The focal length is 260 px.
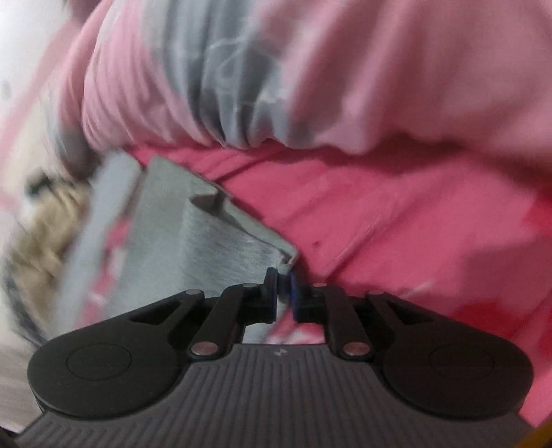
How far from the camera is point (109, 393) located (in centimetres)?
3.4

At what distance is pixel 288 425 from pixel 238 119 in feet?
0.505

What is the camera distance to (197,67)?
131mm

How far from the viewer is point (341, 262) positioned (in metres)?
0.149

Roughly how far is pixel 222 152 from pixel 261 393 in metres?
0.208

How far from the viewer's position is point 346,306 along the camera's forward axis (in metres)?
0.078

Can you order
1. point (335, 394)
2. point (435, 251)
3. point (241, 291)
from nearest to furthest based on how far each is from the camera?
point (335, 394) < point (241, 291) < point (435, 251)

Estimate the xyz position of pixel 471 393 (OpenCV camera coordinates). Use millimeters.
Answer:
(39, 34, 33)

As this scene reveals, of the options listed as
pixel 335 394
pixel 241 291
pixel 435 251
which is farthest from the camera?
pixel 435 251

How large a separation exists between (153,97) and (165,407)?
22.0cm

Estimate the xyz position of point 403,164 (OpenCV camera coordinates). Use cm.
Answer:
(7.6, -3.9, 14.3)

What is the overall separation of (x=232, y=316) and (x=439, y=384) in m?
0.057

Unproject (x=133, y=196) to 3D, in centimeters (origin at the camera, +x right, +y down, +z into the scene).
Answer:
(-18.4, -3.9, 28.3)

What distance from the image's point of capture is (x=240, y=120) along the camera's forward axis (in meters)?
0.148

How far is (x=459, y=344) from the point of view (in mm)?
49

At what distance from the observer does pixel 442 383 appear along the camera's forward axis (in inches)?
1.51

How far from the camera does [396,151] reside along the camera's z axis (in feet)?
0.477

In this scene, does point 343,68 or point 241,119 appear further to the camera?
point 241,119

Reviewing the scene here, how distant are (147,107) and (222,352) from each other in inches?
8.63

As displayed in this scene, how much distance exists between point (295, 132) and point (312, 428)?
0.138 m

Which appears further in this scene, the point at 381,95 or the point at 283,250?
the point at 283,250

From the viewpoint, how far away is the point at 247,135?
162 millimetres

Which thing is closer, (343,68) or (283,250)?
(343,68)
